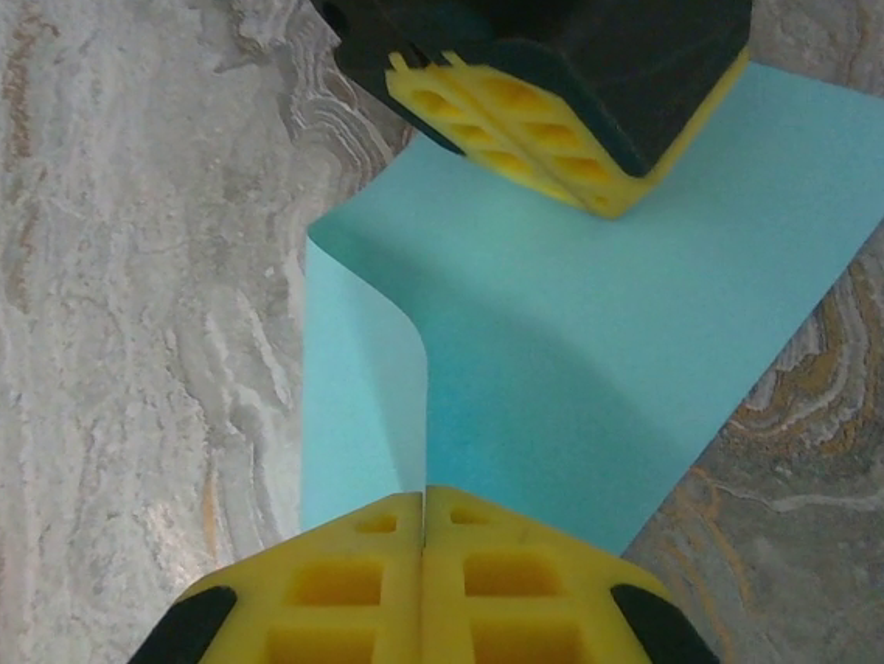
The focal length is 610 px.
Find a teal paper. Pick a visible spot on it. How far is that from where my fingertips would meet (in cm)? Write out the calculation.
Where the fingertips would meet: pixel (423, 521), depth ≈ 9.3 cm
Teal paper: pixel (592, 349), depth ≈ 13.0 cm
Forward = object depth − fingertip depth = 13.0 − 9.3 = 3.7 cm
Right of the fingertips ≈ 3.7 cm
Down from the fingertips ≈ -2.3 cm
Total distance = √(forward² + right² + down²) = √(3.7² + 3.7² + (-2.3)²) = 5.7 cm
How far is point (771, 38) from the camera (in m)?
0.15
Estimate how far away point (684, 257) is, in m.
0.13
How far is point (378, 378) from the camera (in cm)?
13.8
